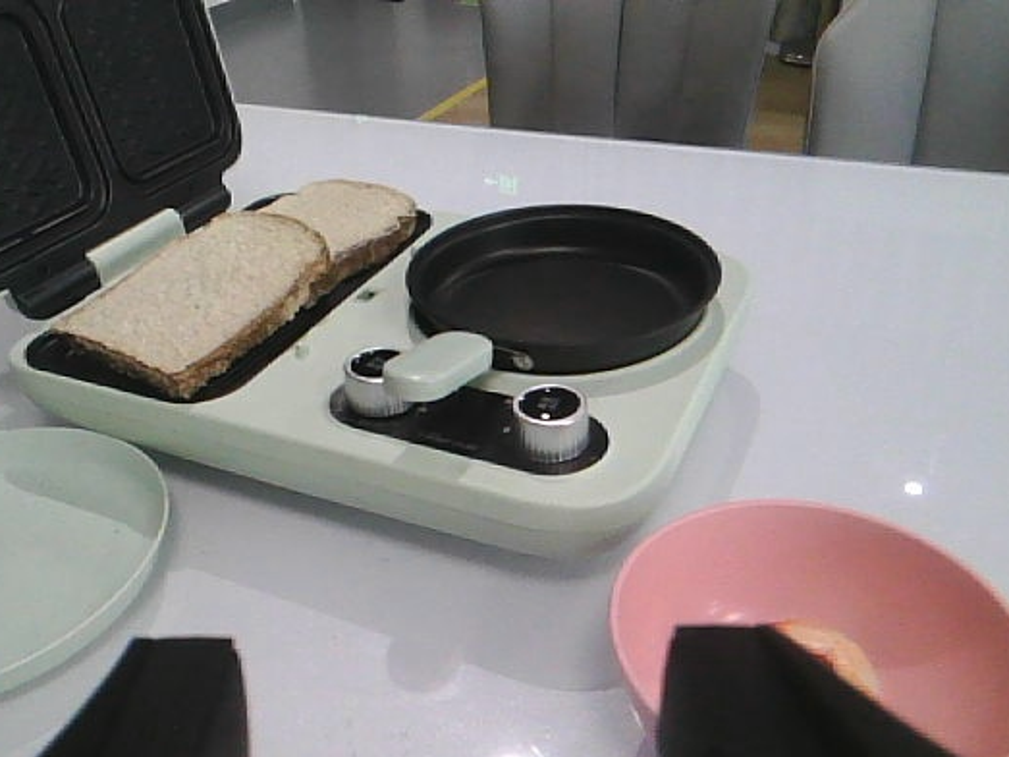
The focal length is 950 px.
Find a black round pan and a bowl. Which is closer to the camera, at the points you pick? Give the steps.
Black round pan: at (575, 288), depth ≈ 53.2 cm
Bowl: at (764, 560), depth ≈ 37.1 cm
Comparison: 37.1 < 53.2
Closer: bowl
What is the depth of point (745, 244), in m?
0.689
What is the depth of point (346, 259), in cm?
54.8
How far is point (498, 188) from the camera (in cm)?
81.2
